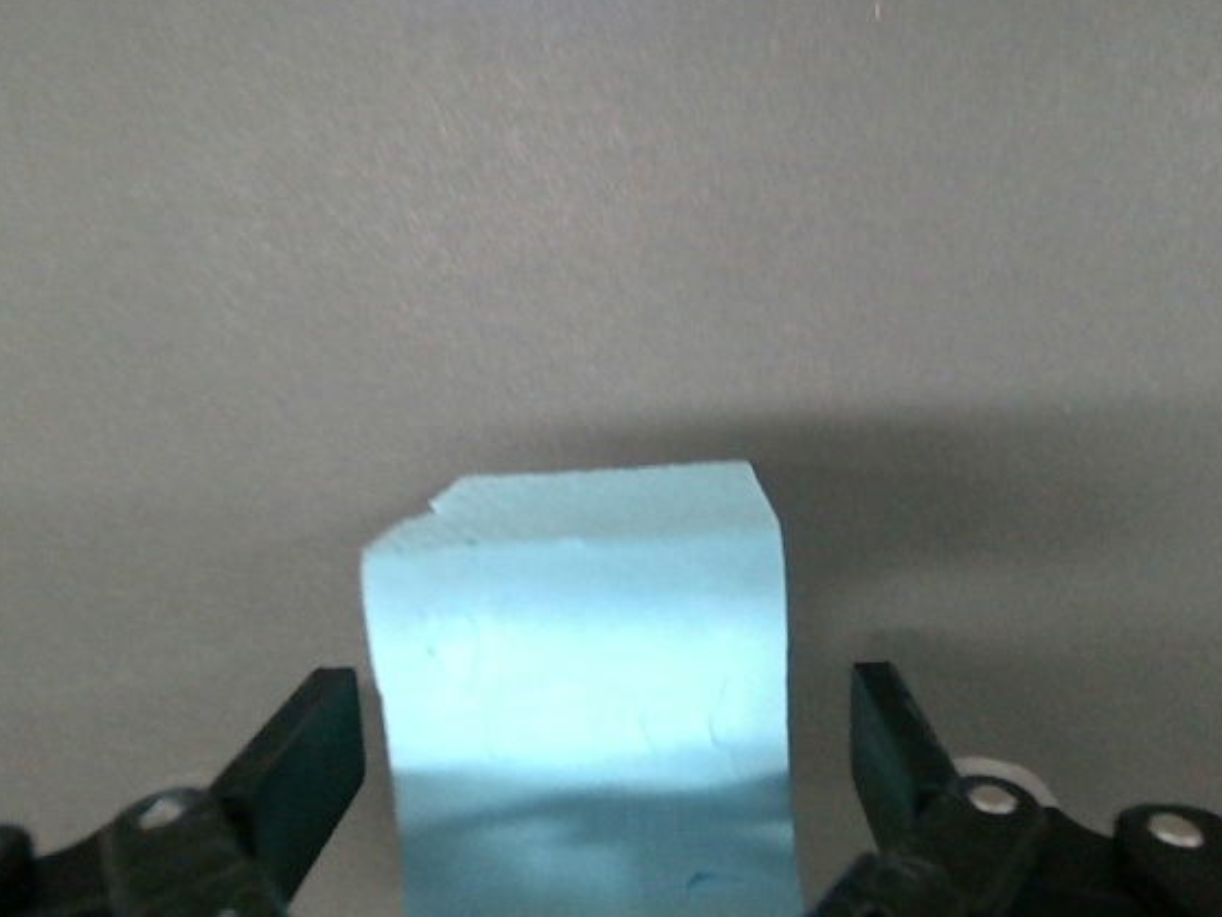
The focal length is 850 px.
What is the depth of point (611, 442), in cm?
17.3
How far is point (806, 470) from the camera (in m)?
0.173
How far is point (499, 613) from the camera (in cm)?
11.5
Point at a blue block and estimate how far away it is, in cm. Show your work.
Location: (580, 626)
Opposite edges: (385, 708), (784, 688)
Size in the image = sqrt((784 - 385)**2 + (708 - 688)**2) = 400 px
Real size ~ 5.4 cm
Depth = focal length * real size / size in the image = 850 * 5.4 / 400 = 11.5 cm
